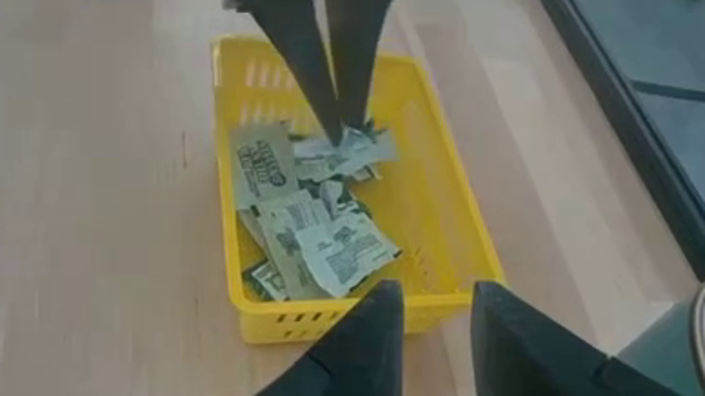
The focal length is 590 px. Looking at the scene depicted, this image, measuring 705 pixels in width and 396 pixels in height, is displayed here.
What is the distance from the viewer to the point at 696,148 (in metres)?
2.12

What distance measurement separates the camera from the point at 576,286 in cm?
32.9

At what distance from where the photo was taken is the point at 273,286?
0.27 m

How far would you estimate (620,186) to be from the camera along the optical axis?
40.1 centimetres

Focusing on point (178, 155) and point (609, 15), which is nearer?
point (178, 155)

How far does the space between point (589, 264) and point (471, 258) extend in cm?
12.4

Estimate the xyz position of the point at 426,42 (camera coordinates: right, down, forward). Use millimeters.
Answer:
(56, -117, 449)

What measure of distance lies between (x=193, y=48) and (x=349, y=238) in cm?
17.4

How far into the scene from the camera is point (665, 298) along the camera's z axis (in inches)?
13.47

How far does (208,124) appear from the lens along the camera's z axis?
13.05 inches

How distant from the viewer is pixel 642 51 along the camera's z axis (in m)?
2.46

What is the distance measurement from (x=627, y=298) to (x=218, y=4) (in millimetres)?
320

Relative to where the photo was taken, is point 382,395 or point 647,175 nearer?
point 382,395

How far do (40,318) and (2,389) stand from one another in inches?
1.19

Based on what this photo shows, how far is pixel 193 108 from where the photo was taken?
1.104 feet

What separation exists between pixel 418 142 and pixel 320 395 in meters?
0.26

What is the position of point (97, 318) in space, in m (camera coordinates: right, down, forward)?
(-0.105, 0.050, 0.244)

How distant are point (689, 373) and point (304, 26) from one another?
18.5 centimetres

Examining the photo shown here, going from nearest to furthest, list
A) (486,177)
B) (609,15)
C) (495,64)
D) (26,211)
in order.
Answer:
(26,211) → (486,177) → (495,64) → (609,15)

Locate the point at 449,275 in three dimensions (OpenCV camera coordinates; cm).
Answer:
(4.5, 3.6, 27.2)

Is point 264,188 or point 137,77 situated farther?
point 137,77

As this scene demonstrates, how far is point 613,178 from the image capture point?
0.41m

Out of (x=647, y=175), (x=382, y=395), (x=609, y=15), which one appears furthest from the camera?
(x=609, y=15)
